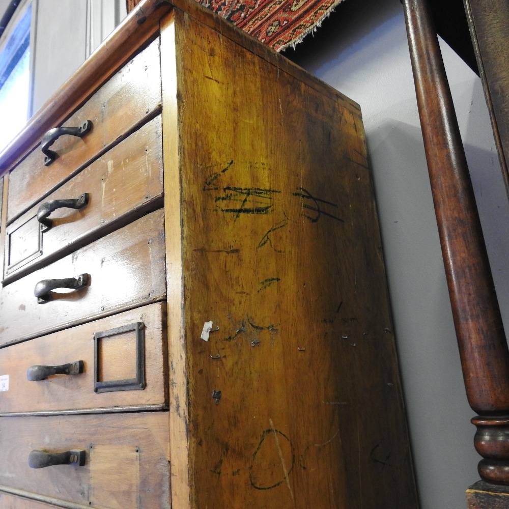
> What depth would a depth sensor at the camera report for the black metal drawer handle at pixel (54, 370)? I need it in cm.
Around 133 cm.
